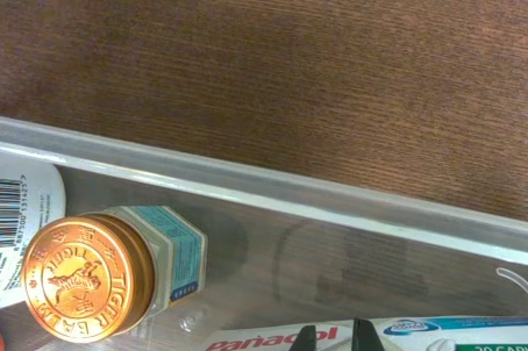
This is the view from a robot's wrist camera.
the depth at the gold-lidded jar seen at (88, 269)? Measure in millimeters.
112 millimeters.
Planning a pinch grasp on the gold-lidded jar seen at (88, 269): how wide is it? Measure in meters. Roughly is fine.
About 0.04 meters.
